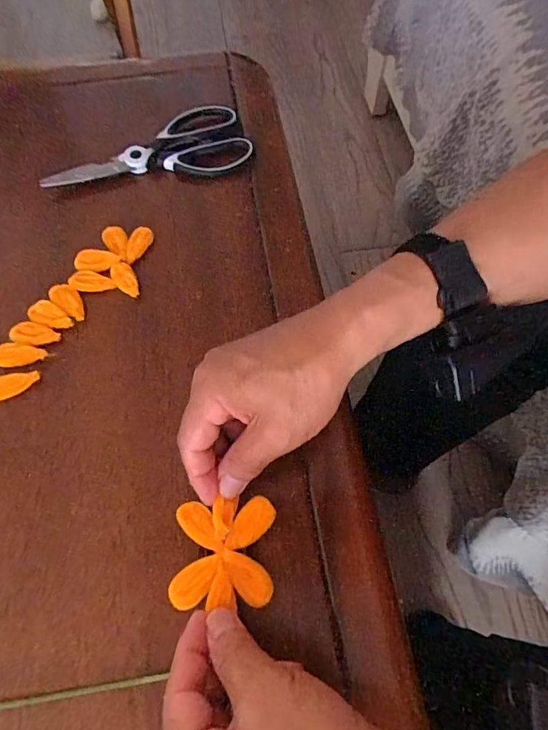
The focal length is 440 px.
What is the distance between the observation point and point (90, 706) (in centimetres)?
25.7

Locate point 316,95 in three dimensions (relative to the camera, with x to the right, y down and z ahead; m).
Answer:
(0.105, -0.665, 1.087)

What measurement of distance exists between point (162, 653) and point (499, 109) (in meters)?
0.66

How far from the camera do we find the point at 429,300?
263 millimetres

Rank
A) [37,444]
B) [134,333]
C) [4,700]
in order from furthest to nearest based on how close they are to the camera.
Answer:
[134,333] → [37,444] → [4,700]

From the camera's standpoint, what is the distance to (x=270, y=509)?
290 mm

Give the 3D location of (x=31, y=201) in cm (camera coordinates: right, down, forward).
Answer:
(-22.2, -15.0, 40.5)

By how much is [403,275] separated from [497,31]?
1.640 feet

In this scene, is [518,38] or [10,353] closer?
[10,353]

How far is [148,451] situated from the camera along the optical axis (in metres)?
0.32

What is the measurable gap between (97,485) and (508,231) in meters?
0.32

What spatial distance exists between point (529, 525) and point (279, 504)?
37.0 cm

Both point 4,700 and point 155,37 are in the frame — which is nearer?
point 4,700

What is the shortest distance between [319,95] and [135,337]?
1.00 m

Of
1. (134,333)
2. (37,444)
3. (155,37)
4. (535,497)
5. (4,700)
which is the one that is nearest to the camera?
(4,700)

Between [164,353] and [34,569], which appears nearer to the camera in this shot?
[34,569]

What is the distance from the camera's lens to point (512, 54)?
1.711 ft

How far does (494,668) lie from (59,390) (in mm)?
422

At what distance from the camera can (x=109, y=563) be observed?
0.29 m

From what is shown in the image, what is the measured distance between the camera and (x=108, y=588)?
0.936 ft

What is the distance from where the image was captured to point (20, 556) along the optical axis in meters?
0.29

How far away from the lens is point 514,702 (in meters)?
0.35

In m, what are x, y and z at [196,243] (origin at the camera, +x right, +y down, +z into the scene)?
(-0.070, -0.110, 0.398)
